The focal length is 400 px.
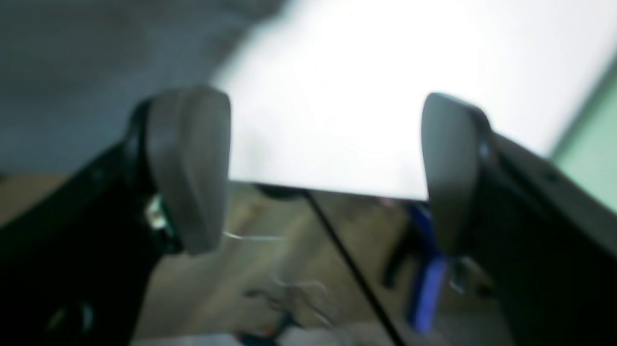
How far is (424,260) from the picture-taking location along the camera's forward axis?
0.34 metres

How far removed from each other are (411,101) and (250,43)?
3.15 inches

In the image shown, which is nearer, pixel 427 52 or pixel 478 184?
pixel 478 184

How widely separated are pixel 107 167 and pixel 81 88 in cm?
6.2

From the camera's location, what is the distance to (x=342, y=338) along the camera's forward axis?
5.015 ft

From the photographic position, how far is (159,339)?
1.31 meters

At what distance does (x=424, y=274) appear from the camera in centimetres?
34.0

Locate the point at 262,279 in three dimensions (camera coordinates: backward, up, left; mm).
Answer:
(-1310, -342, 148)

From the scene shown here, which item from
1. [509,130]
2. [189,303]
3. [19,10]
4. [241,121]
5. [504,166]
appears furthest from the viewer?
[189,303]

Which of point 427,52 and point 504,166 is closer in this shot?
point 504,166

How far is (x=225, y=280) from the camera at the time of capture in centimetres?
125.4

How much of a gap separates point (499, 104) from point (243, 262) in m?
1.12

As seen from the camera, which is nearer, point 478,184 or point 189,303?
point 478,184

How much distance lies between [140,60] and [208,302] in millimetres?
1261

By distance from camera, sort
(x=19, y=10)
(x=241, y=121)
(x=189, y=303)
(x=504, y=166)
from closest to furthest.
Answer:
(x=504, y=166), (x=19, y=10), (x=241, y=121), (x=189, y=303)

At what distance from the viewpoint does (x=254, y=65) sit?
0.14m

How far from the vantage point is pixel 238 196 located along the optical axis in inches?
42.80

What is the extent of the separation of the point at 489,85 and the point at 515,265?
137mm

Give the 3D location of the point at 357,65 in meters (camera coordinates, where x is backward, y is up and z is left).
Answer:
(-0.157, 0.044, -0.020)

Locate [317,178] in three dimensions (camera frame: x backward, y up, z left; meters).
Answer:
(-0.184, -0.002, -0.004)

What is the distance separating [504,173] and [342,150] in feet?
0.35

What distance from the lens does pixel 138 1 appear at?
0.12 m

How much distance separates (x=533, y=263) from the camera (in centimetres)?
7.1
